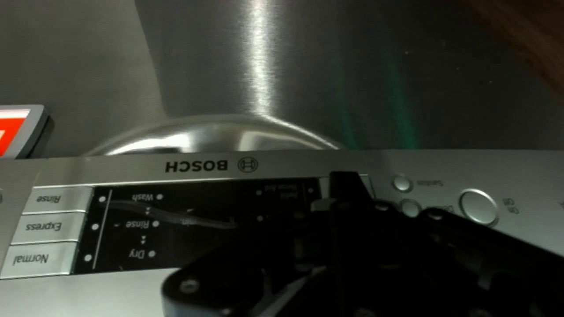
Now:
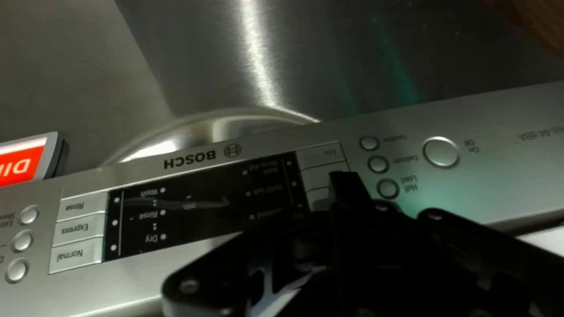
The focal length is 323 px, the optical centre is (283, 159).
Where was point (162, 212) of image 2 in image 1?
[155, 223]
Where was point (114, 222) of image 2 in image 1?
[94, 226]
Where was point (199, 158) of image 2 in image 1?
[208, 167]
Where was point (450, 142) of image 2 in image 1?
[489, 198]
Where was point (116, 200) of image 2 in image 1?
[101, 199]
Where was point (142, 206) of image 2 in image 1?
[132, 212]
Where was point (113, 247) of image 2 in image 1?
[87, 257]
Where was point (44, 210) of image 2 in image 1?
[9, 196]
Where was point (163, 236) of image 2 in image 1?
[151, 253]
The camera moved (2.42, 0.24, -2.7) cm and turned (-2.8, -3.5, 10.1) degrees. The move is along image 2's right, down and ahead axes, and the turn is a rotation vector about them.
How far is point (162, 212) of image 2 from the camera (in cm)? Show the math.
Match in image 1: (155, 223)
Lens distortion: small
Without the rotation = (155, 223) rotated by (2.8, 3.5, -10.1) degrees = (190, 225)
Parallax in x = 190 - 162 = 28 px
Pixels from centre = 190 - 283 = -93 px
Depth = (focal length × move right - pixels from centre × move ahead) / parallax = (323 × 2.42 - (-93) × (-2.7)) / 28 = (781.66 - 251.1) / 28 = 530.56 / 28 = 18.9 cm
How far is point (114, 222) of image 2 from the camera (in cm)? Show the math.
Match in image 1: (94, 226)
Lens distortion: small
Without the rotation = (94, 226) rotated by (2.8, 3.5, -10.1) degrees = (134, 237)
Parallax in x = 134 - 114 = 20 px
Pixels from centre = 134 - 283 = -149 px
Depth = (focal length × move right - pixels from centre × move ahead) / parallax = (323 × 2.42 - (-149) × (-2.7)) / 20 = (781.66 - 402.3) / 20 = 379.36 / 20 = 19.0 cm
